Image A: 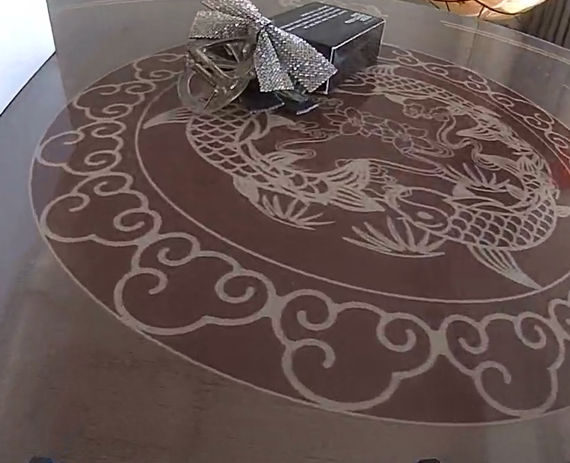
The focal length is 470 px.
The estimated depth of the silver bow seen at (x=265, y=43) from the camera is 23.1cm.
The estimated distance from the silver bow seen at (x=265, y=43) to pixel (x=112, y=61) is 14.6cm.
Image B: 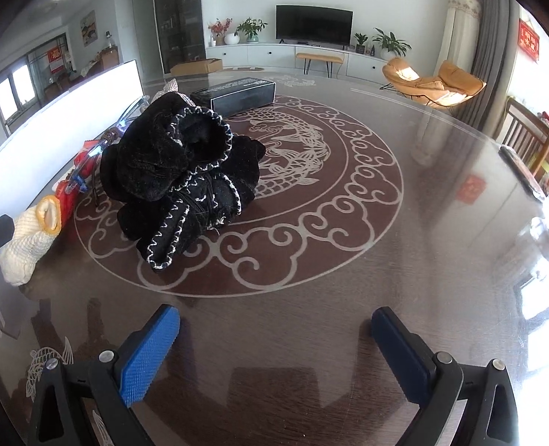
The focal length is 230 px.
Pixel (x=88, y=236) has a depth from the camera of 14.2cm.
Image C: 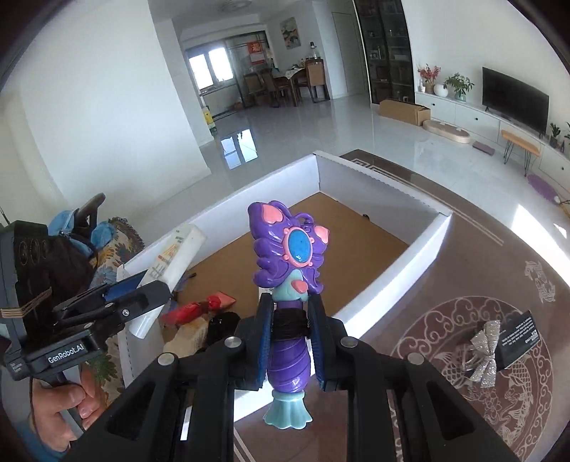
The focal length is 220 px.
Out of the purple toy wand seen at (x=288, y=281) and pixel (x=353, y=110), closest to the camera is the purple toy wand seen at (x=288, y=281).
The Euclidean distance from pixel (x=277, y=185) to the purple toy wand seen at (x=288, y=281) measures 33.9cm.
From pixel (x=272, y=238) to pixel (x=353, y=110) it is 354.4cm.
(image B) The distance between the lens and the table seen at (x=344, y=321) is 10.5cm.
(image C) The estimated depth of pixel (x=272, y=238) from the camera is 12.0cm.
